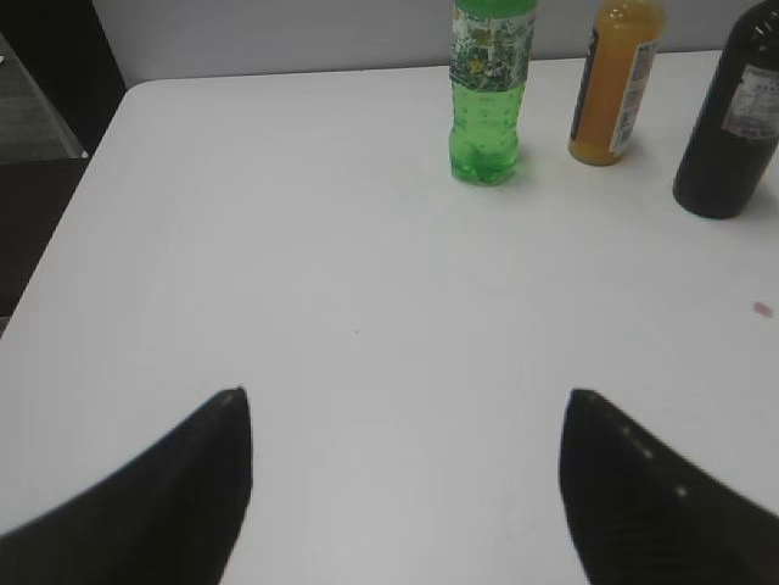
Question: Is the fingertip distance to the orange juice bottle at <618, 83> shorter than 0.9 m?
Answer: Yes.

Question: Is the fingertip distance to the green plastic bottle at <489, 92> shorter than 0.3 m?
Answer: No.

